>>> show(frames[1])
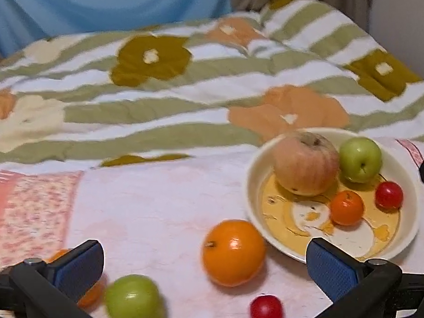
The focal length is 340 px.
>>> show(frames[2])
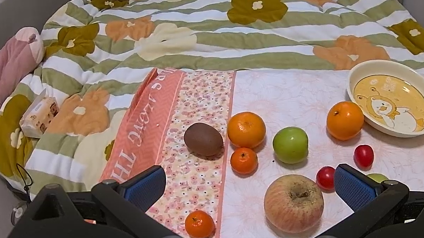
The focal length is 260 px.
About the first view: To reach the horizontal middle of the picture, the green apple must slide right.
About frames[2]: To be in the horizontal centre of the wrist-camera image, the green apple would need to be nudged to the left.
